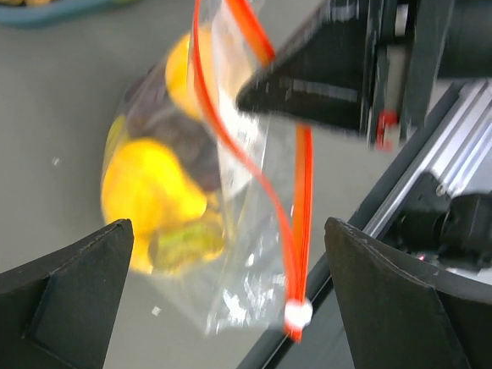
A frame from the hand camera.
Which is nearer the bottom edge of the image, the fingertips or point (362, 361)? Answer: Point (362, 361).
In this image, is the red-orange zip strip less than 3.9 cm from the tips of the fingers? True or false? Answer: False.
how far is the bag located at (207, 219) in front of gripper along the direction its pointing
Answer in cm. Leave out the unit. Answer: 5.3
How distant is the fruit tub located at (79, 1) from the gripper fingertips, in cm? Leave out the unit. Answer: 24.6
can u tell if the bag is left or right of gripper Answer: left
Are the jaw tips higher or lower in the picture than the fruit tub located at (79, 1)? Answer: Lower.
